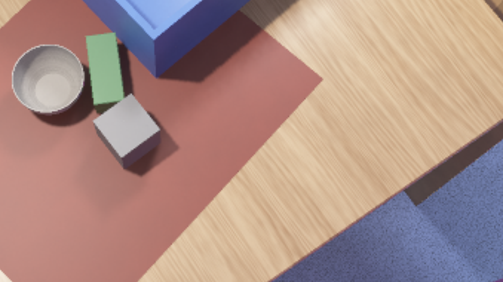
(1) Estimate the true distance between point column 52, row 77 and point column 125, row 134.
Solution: roughly 13.6 cm
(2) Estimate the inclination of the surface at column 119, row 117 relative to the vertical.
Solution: roughly 90°
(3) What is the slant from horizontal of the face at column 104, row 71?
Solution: roughly 0°
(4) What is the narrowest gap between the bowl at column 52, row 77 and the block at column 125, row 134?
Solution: roughly 3.6 cm
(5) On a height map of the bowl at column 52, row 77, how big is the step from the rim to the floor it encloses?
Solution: roughly 4.1 cm
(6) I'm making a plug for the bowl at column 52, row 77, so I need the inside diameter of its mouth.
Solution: roughly 8.1 cm
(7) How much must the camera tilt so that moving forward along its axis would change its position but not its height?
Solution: roughly 73°
